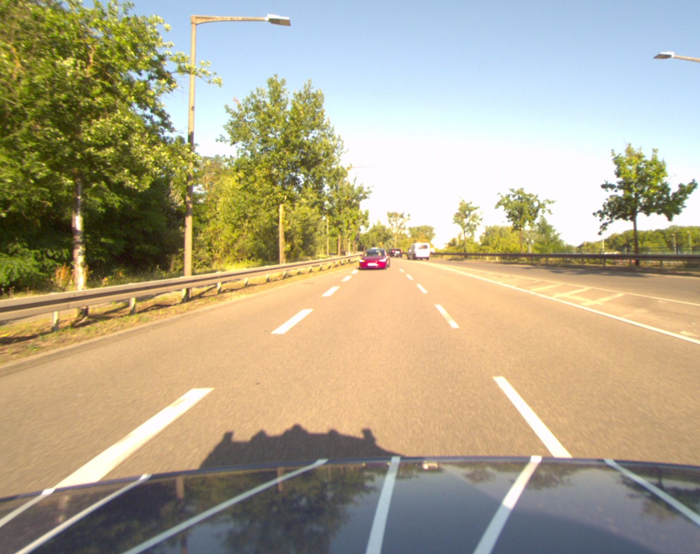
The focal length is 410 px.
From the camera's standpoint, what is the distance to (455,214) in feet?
145

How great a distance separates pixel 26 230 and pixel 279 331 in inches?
434

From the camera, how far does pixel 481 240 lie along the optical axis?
5929 cm

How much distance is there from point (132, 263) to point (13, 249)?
469 inches

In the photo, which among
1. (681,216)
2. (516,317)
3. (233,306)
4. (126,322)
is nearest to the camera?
(516,317)

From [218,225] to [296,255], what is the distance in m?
12.3

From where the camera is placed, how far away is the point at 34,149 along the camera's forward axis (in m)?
7.54

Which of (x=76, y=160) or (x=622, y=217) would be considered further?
(x=622, y=217)

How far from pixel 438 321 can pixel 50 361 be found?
6.72 metres

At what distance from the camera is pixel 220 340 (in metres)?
8.28

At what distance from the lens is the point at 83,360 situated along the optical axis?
24.2ft

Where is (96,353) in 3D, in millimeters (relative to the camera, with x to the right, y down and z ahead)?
(-4189, 1255, 7647)

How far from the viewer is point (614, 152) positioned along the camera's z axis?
19415 millimetres

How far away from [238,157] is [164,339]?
13.8 m

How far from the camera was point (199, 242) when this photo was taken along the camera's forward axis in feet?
82.4

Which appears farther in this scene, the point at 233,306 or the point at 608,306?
the point at 233,306

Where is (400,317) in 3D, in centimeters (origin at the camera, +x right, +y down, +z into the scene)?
(126, 95, 980)

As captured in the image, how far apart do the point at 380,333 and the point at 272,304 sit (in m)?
5.92

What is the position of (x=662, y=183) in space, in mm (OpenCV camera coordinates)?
(15050, -4447, 18029)

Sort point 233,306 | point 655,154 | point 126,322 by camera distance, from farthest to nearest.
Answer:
point 655,154
point 233,306
point 126,322

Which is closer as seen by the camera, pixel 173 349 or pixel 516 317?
pixel 173 349

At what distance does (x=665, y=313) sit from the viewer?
8.58 m

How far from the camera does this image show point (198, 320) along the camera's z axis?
1075cm
